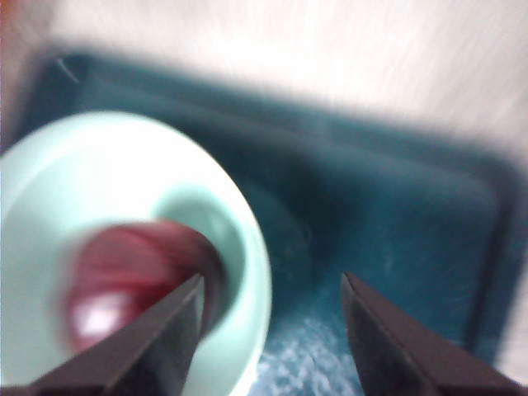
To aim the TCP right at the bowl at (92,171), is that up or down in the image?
up
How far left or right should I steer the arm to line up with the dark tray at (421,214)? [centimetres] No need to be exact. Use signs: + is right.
+7
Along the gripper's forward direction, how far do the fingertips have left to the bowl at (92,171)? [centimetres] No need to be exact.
6
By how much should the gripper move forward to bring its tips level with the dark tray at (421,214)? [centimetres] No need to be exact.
5
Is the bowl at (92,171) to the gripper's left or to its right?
left
